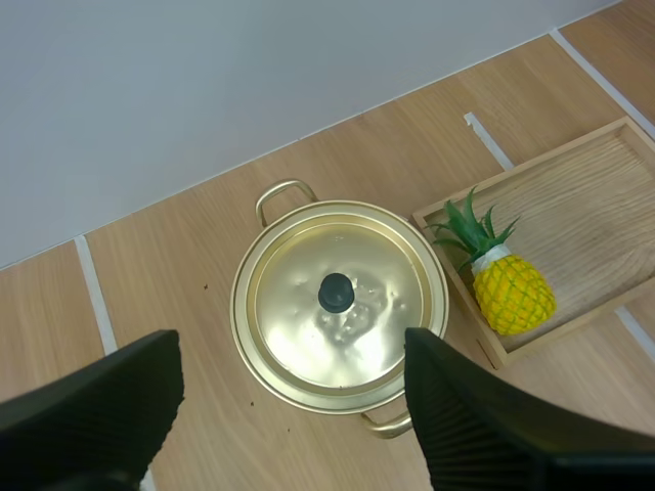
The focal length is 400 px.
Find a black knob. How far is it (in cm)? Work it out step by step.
Pixel: (336, 292)
Endpoints: (318, 293), (354, 293)
Size in the image = 354 - 318 = 36 px
Actual size ≈ 2.6 cm
Distance = focal length * actual size / size in the image = 400 * 2.6 / 36 = 28.9 cm
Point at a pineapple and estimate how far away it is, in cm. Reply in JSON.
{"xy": [511, 292], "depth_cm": 31.6}
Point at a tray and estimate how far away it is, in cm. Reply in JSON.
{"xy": [604, 174], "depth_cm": 41.1}
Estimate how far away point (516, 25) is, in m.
0.452
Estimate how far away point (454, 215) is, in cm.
34.4
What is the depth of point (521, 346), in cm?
35.3
